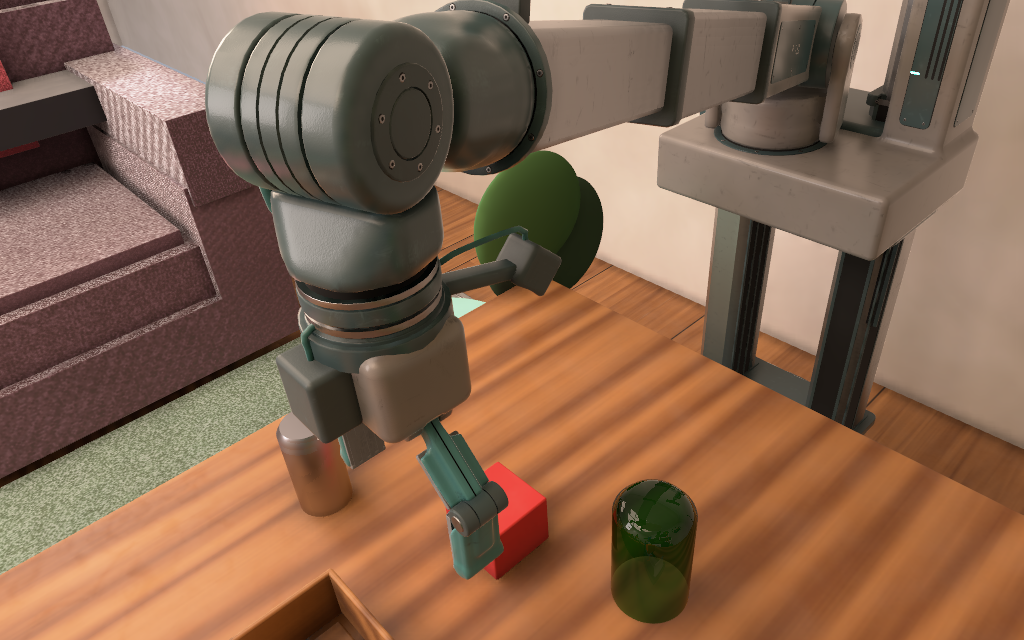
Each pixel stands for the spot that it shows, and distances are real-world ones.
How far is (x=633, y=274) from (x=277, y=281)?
1102 mm

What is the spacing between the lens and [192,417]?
1.931 metres

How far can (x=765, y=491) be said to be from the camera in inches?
25.51

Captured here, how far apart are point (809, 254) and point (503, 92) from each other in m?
1.732

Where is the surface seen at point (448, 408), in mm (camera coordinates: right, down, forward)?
(-30, 41, 346)

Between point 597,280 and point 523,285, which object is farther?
point 597,280

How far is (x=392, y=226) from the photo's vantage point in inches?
11.09

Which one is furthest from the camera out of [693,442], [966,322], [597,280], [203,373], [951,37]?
[597,280]

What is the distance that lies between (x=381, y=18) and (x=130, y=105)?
1.238m

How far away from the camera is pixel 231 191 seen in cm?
186.0

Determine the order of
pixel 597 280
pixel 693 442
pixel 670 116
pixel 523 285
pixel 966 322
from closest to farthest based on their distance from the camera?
pixel 523 285
pixel 670 116
pixel 693 442
pixel 966 322
pixel 597 280

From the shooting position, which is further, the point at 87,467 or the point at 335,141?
the point at 87,467

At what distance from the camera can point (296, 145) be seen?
0.255 meters

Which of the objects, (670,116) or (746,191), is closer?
(670,116)

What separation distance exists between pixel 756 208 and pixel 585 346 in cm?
37.6

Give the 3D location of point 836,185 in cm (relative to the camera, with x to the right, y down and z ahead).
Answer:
(41.0, -17.0, 93.3)

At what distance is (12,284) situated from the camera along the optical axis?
1.727 meters

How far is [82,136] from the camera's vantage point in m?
2.283

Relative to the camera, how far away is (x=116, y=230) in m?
1.922

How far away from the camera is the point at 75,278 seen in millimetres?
1773

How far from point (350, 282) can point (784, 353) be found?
1.911 metres

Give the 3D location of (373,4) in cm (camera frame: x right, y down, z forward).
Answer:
(-52.8, -120.3, 281.5)

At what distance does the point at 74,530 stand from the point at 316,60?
1.758 meters
